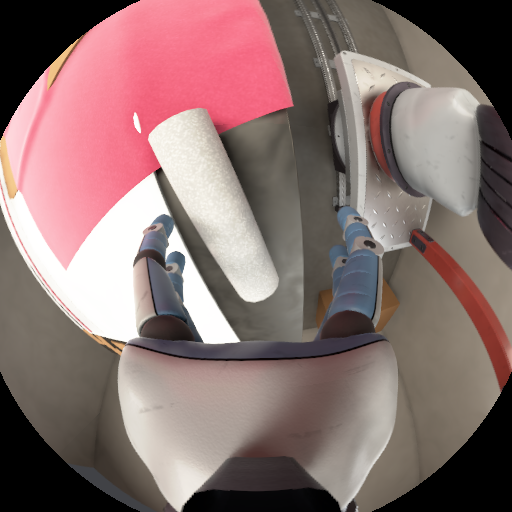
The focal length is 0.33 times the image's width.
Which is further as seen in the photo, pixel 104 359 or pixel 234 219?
pixel 104 359

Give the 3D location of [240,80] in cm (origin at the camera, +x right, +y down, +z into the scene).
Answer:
(-1.5, -16.7, 9.8)

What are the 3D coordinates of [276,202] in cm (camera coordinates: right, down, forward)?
(2.3, -5.9, 18.1)

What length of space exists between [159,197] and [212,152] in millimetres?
95

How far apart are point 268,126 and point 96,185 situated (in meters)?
0.226

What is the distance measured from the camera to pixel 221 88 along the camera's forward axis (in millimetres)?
103

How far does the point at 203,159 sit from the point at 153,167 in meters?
0.083

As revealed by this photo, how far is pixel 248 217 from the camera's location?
14.8 cm

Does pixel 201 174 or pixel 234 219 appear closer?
pixel 201 174

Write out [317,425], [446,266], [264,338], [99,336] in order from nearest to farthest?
1. [317,425]
2. [446,266]
3. [264,338]
4. [99,336]

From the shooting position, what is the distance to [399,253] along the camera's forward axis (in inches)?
44.65

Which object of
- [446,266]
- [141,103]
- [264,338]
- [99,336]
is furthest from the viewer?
[99,336]

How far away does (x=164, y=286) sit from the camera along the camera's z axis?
59 mm

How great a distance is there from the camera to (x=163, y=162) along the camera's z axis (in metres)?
0.104

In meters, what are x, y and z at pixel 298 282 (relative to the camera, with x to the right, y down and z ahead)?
(0.066, 0.041, 0.257)

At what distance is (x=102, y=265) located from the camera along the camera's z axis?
22.1cm

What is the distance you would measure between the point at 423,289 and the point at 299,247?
1.433 metres

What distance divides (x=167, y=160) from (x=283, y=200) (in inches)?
4.92

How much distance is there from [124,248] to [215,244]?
0.560ft

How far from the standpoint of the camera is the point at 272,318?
0.317 metres

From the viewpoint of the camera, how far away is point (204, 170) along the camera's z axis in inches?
4.32

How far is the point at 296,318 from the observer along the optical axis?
321 mm
